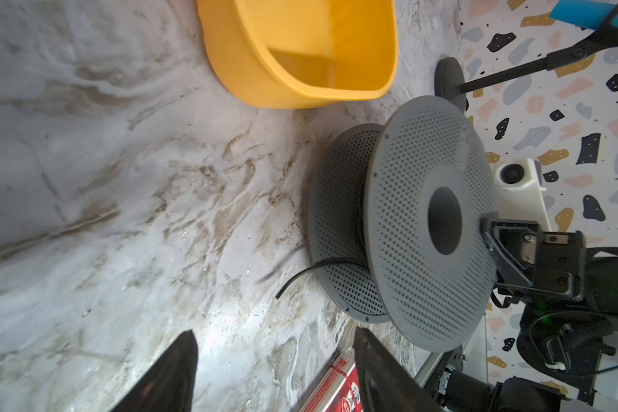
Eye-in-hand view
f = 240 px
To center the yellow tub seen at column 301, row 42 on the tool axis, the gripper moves 3cm to the right and 12cm up.
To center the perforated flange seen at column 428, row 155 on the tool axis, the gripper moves 12cm to the right and 4cm up.
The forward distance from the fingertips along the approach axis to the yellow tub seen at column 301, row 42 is 20cm.
